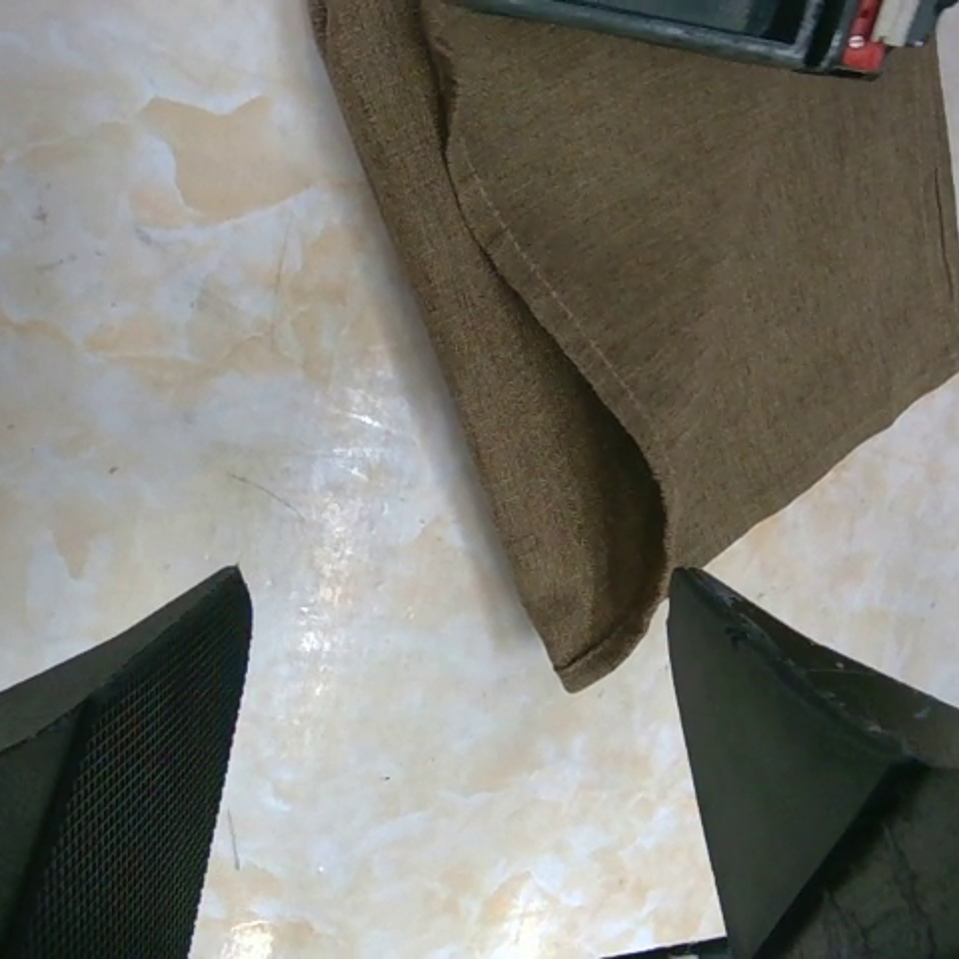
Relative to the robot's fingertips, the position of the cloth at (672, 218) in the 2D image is higher.
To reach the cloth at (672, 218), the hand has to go right.
